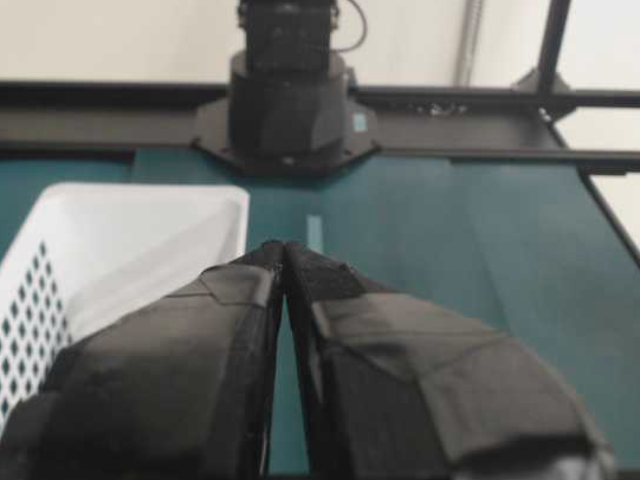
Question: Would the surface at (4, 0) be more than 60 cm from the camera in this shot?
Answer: yes

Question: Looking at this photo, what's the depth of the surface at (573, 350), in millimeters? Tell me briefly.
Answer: The surface at (573, 350) is at a depth of 582 mm.

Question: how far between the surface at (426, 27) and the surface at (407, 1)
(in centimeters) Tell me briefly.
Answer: The distance separating the surface at (426, 27) and the surface at (407, 1) is roughly 6.4 cm.

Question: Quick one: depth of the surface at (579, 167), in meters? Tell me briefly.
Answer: Looking through the camera, the surface at (579, 167) is about 0.836 m away.

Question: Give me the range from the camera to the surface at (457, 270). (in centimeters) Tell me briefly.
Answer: Seen from the camera, the surface at (457, 270) lies at a depth of 66.4 cm.

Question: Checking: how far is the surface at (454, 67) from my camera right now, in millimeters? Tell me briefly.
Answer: The distance between the lens and the surface at (454, 67) is 1507 mm.

